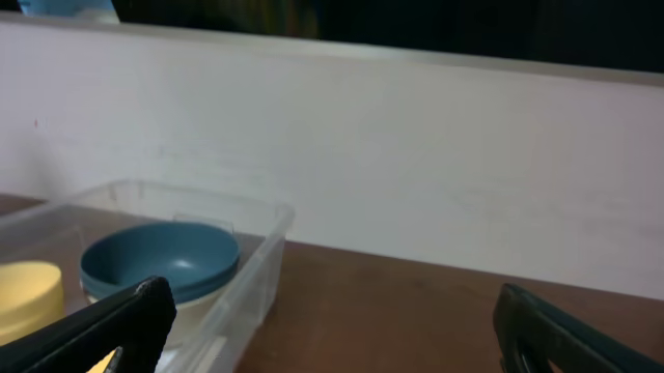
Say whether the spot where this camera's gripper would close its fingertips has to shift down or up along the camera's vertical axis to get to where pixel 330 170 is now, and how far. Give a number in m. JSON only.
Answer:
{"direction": "up", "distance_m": 0.062}

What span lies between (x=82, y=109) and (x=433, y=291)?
29.28 inches

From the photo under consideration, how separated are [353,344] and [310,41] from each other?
0.477 meters

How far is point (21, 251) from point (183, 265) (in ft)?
0.537

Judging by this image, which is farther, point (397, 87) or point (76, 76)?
point (76, 76)

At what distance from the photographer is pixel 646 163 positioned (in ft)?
1.775

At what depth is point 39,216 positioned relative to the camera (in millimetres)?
366

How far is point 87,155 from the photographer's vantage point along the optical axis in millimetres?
690

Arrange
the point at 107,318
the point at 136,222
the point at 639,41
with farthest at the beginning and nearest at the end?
the point at 639,41
the point at 136,222
the point at 107,318

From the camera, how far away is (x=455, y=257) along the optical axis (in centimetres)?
63.3

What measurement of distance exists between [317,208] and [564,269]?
1.531 ft

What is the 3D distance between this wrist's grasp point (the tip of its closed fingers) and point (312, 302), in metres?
0.419

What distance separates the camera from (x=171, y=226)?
0.439 meters

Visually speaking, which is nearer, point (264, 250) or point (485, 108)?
point (264, 250)

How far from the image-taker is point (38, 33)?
0.631m

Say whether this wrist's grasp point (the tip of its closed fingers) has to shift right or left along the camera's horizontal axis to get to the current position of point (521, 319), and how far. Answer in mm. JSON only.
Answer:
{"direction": "right", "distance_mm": 50}

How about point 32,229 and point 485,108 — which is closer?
point 32,229

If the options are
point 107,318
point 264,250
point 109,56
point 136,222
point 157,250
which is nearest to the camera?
point 107,318

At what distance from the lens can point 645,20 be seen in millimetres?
532

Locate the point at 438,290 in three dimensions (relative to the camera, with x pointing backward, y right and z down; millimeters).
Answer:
(-554, 181, 175)

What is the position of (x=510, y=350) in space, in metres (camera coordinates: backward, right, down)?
(-0.090, 0.049, 0.045)

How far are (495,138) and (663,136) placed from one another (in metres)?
0.251

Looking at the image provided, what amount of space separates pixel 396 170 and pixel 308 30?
0.298 metres

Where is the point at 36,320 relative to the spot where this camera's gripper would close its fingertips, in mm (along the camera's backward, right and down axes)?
(-179, -239, 76)

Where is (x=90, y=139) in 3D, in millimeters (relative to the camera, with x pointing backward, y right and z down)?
(-677, -483, -93)

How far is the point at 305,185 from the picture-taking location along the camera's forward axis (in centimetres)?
63.6

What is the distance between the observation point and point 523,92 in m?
0.541
